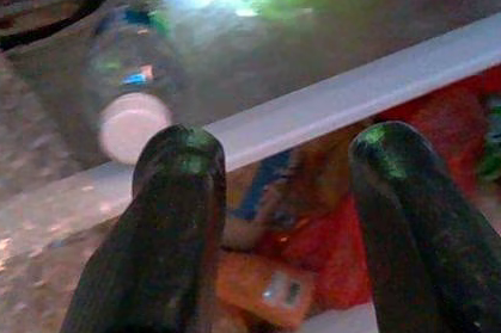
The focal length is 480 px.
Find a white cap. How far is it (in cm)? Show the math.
Position in the image: (136, 115)
Edges: (105, 152), (155, 97)
Span in the image = sqrt((155 - 105)**2 + (152 - 97)**2) = 74 px
Actual span ~ 3.2 cm
Distance = focal length * actual span / span in the image = 480 * 3.2 / 74 = 20.8 cm
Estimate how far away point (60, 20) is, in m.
0.395
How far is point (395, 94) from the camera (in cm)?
24.5
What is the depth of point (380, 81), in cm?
25.0
